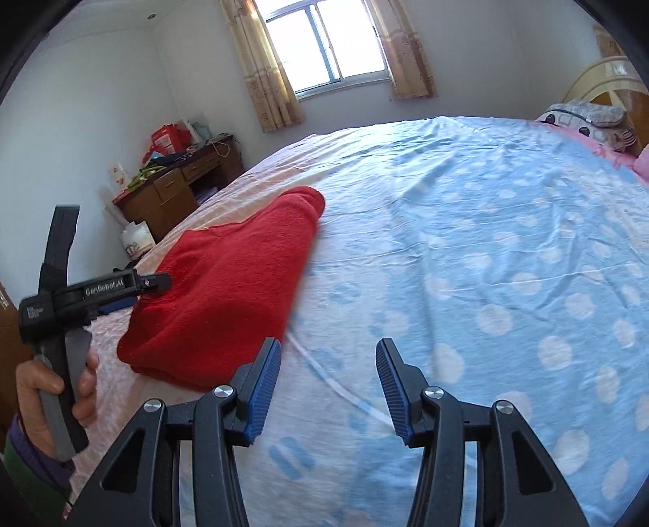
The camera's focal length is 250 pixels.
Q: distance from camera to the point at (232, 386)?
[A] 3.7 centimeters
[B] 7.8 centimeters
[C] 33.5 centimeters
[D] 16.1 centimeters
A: B
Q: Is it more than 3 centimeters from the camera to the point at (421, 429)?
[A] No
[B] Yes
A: B
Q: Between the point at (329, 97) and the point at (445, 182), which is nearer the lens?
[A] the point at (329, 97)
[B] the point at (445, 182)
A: B
